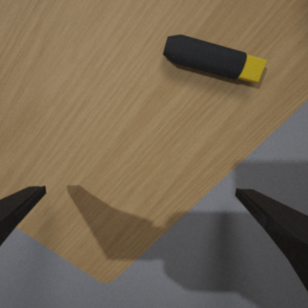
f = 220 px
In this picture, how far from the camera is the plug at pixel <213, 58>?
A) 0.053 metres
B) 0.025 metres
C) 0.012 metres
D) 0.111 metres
D
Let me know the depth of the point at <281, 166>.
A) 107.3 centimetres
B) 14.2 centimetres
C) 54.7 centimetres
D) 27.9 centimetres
B
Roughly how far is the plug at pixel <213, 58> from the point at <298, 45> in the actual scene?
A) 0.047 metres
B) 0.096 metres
A
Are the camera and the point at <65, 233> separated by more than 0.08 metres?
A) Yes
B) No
A
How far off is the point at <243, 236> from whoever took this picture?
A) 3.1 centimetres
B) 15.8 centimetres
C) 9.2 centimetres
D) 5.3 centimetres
B
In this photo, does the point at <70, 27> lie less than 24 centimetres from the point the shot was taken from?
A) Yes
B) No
A
